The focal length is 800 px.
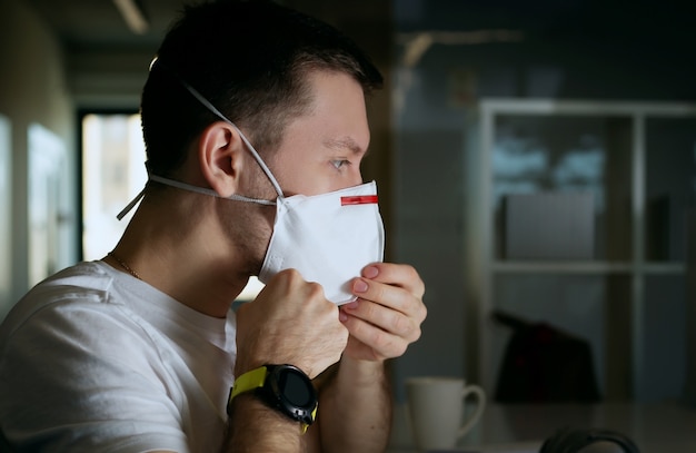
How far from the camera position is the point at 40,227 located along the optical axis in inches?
143

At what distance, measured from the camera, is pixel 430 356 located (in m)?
3.69

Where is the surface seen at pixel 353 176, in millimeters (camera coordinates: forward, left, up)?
(1038, -6, 65)

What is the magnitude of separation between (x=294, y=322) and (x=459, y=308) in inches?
114

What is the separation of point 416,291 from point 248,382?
12.4 inches

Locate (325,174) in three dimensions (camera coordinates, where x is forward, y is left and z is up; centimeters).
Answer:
(101, 3, 7)

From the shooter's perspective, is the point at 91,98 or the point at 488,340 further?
the point at 91,98

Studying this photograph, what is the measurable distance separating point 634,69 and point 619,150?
740 mm

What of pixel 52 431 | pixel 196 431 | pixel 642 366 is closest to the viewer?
pixel 52 431

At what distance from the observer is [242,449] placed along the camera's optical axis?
0.78 metres

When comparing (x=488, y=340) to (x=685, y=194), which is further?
(x=685, y=194)

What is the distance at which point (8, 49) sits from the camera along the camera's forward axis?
333 cm

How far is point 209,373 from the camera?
0.97 metres

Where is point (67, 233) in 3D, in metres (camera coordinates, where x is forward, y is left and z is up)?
(3.96, 1.38, -0.03)

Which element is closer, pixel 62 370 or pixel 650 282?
pixel 62 370

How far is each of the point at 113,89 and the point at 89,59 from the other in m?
0.24

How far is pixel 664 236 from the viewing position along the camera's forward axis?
3176mm

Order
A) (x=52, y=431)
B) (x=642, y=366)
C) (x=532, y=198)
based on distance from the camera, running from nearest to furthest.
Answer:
(x=52, y=431) → (x=532, y=198) → (x=642, y=366)

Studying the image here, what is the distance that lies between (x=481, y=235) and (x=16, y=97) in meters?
2.01

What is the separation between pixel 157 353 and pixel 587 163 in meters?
3.22

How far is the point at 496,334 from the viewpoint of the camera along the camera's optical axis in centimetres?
365

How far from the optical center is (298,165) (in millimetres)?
1000

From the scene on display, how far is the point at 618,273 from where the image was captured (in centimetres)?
311
